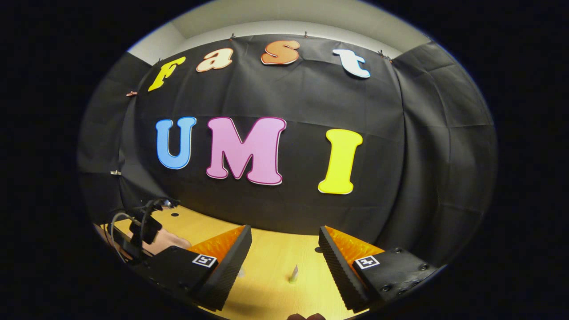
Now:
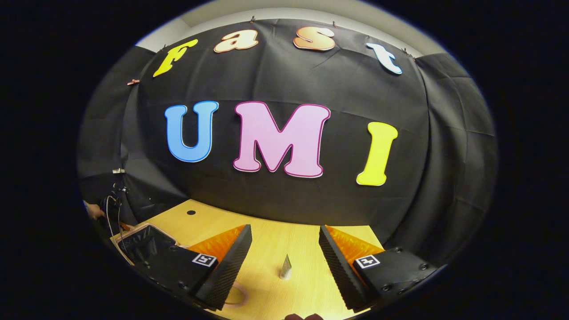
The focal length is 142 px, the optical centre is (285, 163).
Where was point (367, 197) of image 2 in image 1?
[335, 206]
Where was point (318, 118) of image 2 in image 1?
[274, 129]
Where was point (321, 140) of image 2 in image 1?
[278, 150]
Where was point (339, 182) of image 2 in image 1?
[301, 190]
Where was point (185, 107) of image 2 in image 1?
[171, 122]
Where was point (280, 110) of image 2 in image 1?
[243, 123]
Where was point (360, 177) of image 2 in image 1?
[322, 185]
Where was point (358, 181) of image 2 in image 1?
[320, 189]
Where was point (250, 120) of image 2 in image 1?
[218, 133]
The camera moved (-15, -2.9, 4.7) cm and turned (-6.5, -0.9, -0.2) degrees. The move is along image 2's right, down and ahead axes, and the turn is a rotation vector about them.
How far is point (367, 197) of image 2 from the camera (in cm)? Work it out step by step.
Same point in image 1: (335, 206)
Lens distortion: too large to triangulate
Depth: about 56.3 cm
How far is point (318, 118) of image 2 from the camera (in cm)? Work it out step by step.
Same point in image 1: (274, 129)
Lens distortion: too large to triangulate
Depth: about 48.6 cm
